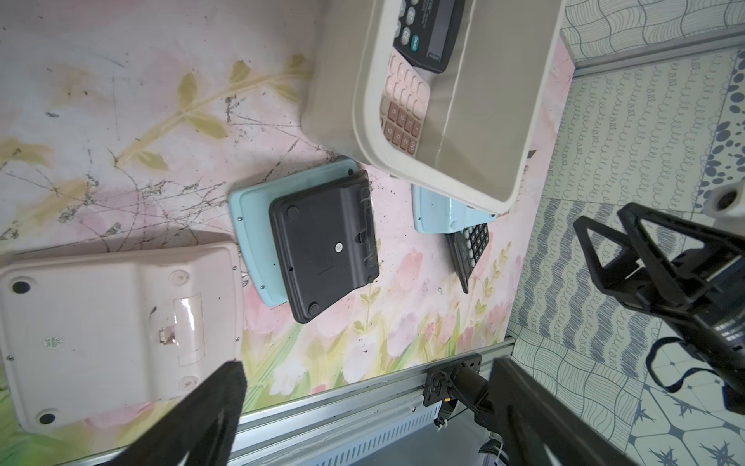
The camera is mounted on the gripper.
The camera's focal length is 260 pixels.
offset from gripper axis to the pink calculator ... right: 0.05 m, up: 0.08 m
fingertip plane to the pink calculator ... 0.29 m
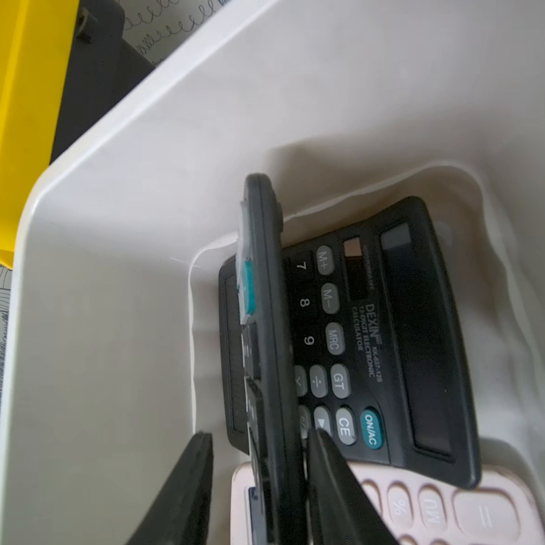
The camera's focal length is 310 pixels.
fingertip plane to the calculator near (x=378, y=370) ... 0.06 m
